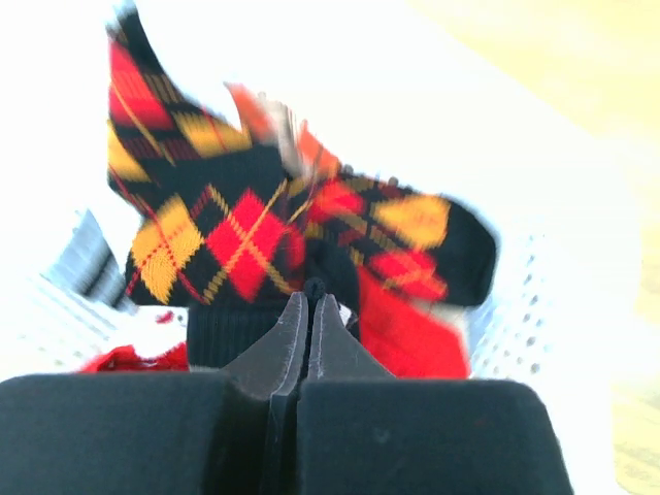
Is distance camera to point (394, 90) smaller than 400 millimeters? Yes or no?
Yes.

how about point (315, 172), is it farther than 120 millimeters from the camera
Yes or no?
Yes.

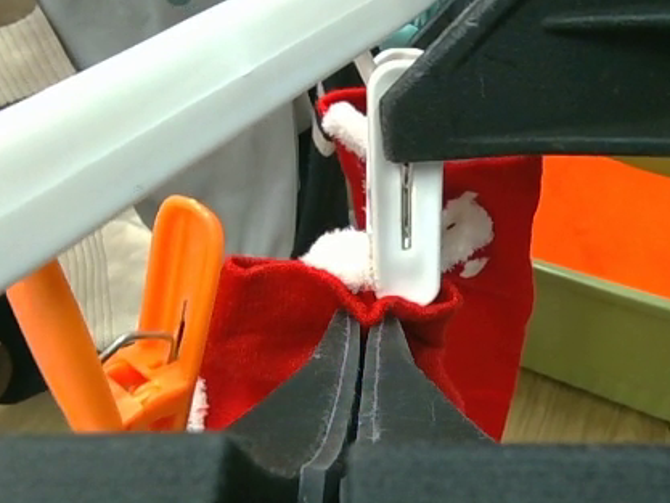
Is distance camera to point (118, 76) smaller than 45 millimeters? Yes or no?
No.

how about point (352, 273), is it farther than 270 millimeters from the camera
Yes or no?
No.

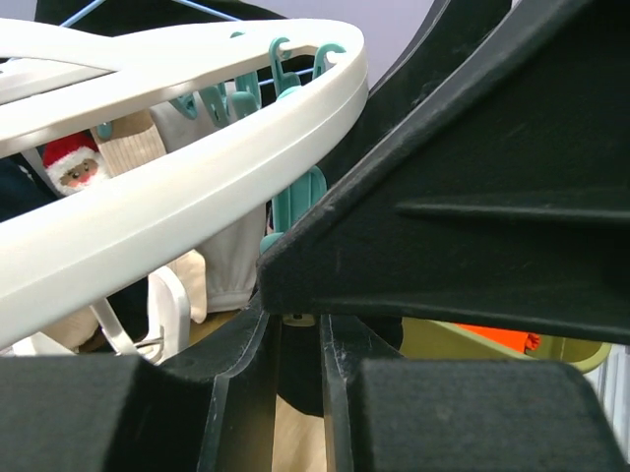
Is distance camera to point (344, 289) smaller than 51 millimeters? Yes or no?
No.

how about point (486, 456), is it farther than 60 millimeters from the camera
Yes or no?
No.

